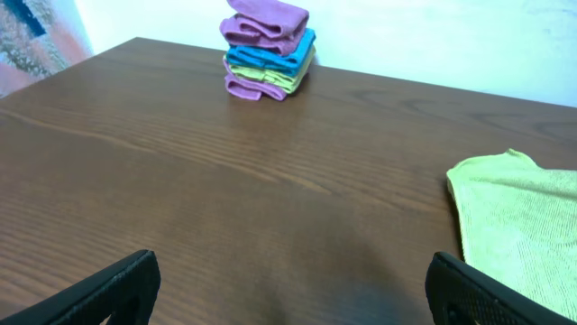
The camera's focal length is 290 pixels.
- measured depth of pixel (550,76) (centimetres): 52.2
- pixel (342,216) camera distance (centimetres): 30.7
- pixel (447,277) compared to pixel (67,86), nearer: pixel (447,277)
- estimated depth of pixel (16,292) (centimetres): 23.2
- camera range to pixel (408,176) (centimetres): 35.9
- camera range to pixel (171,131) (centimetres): 40.6
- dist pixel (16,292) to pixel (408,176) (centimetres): 39.6
